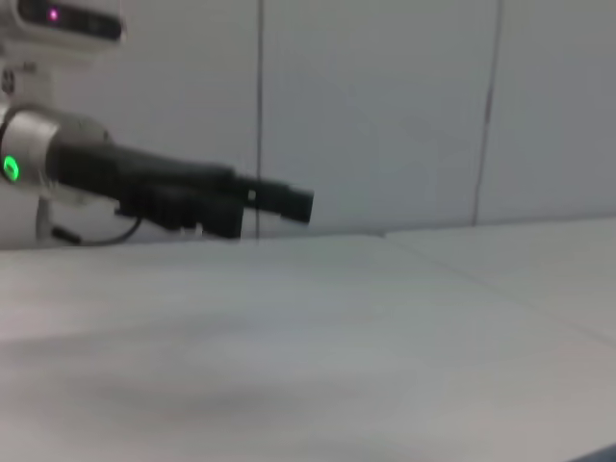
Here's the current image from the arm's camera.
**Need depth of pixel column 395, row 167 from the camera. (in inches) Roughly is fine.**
36 in

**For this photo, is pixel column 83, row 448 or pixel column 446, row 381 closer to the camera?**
pixel column 83, row 448

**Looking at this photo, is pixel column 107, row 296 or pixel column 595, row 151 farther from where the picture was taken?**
pixel column 595, row 151

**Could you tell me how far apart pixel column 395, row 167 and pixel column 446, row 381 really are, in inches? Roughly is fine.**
21 in

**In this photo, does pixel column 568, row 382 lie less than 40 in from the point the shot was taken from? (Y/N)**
Y

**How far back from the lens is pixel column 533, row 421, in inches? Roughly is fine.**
16 in

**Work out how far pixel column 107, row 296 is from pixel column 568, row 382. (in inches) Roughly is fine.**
17 in

